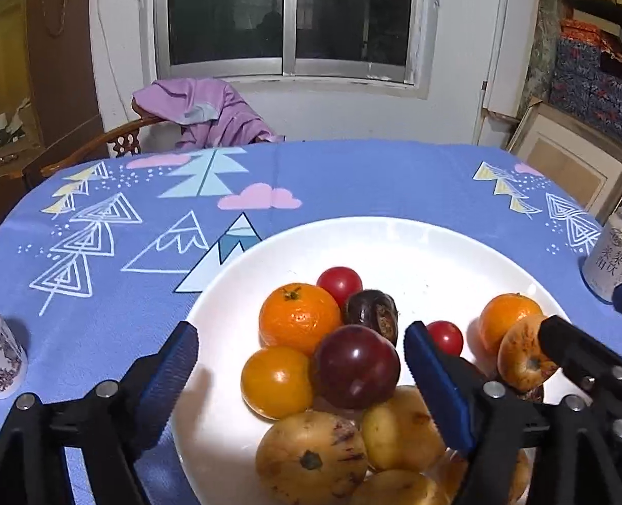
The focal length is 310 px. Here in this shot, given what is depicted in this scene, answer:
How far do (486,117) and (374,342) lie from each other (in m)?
1.481

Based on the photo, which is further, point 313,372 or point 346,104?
point 346,104

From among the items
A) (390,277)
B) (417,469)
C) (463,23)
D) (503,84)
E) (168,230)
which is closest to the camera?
(417,469)

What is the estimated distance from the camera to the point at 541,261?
10.75 inches

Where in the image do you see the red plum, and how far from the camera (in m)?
[355,366], 0.124 m

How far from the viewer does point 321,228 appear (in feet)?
0.777

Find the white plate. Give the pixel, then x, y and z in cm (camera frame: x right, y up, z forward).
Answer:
[432,251], at (9.9, 0.0, 24.1)

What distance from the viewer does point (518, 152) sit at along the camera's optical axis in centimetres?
115.3

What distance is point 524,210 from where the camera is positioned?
0.346m

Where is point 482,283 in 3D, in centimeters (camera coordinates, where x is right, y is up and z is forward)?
(13.7, -2.5, 22.3)

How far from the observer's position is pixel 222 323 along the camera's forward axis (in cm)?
17.5

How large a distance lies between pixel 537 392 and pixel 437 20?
4.452 ft

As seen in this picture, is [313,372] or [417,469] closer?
[417,469]

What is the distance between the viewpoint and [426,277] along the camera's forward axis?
0.772 feet

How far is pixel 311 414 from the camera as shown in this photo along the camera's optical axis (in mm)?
122

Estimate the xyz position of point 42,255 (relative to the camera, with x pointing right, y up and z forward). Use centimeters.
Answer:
(-28.2, -0.5, 24.0)

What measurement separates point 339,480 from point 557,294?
273mm

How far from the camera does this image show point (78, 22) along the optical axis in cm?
66.1

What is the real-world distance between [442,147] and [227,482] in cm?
52.9
